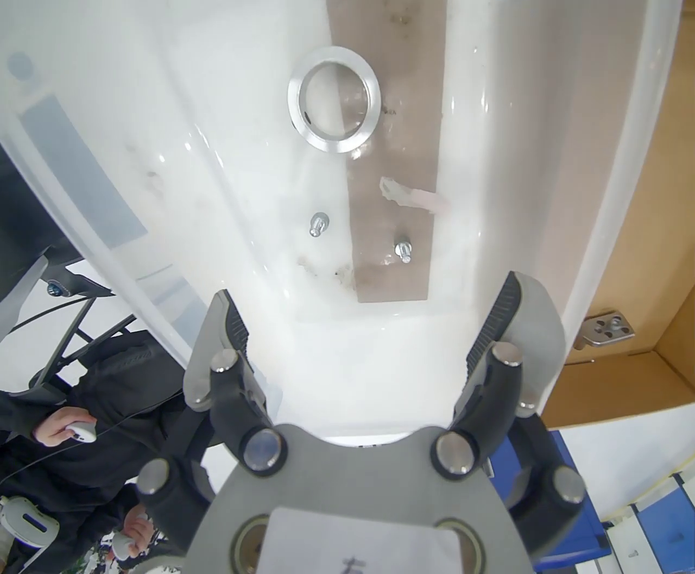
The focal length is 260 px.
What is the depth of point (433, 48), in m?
0.132
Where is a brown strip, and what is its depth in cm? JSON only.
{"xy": [391, 162], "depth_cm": 16.7}
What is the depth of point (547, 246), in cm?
12.5
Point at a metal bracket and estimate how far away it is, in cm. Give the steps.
Position in the image: (604, 329)
Opposite edges: (595, 315), (605, 345)
Size in the image = √((605 - 595)² + (345 - 315)²) = 32 px
True size ≈ 2.7 cm
Depth = focal length · true size / size in the image = 260 · 2.7 / 32 = 21.9 cm
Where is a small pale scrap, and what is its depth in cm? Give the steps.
Position in the image: (415, 198)
Opposite edges: (379, 187), (448, 209)
Size in the image = √((448 - 379)² + (209 - 187)²) = 72 px
True size ≈ 5.1 cm
Depth = focal length · true size / size in the image = 260 · 5.1 / 72 = 18.4 cm
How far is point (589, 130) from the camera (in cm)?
8.8
